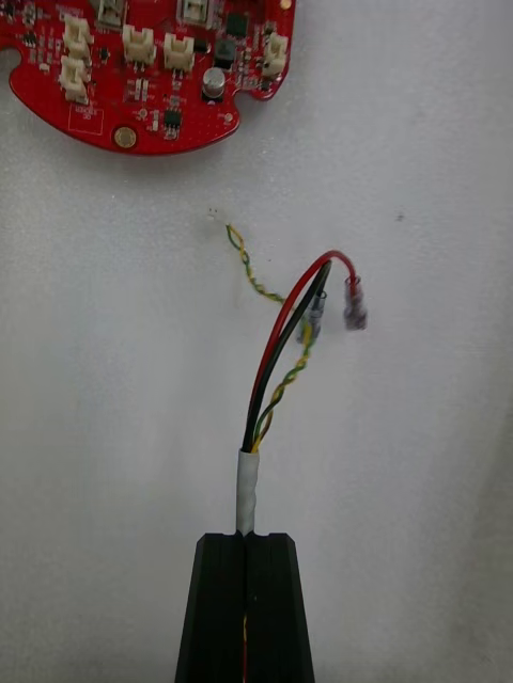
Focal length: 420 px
**Question:** From where this photo was taken, how far away is the spot at <276, 529>? (Unit: inches) A rough figure will do. Tell me briefly.
**Answer:** 7 inches, roughly.

**Question:** I want to know how far the spot at <468, 559> is from the spot at <357, 454>. (Unit: inches) A rough figure will do. Tell me briefly.
**Answer:** Close to 3 inches.

**Question:** What's the length of the vector from the spot at <346, 456> to the spot at <216, 366>? (Unit: inches) A rough figure will do. Tell me briefly.
**Answer:** About 3 inches apart.

**Question:** How far does the spot at <216, 366> lie from the point of view of this shot? (Unit: inches) A rough figure will do. Tell me briefly.
**Answer:** Around 6 inches.

